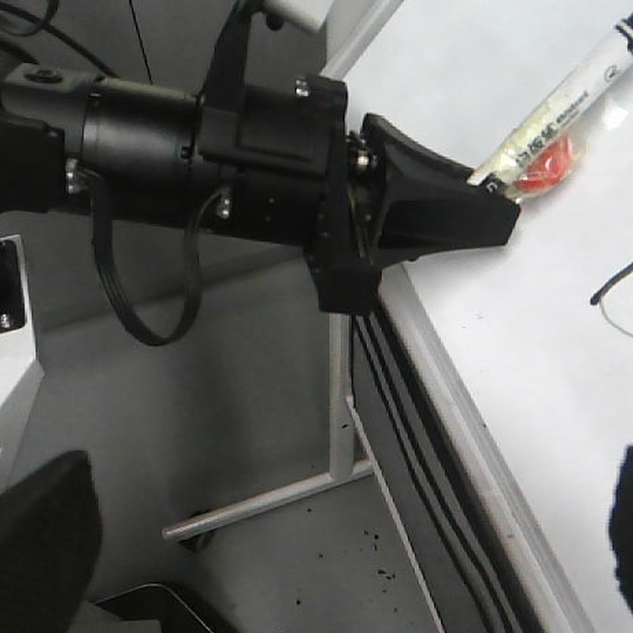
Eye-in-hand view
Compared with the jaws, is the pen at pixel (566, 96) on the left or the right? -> Right
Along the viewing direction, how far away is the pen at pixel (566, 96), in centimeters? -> ~29.1cm
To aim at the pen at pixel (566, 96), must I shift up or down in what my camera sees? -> Up
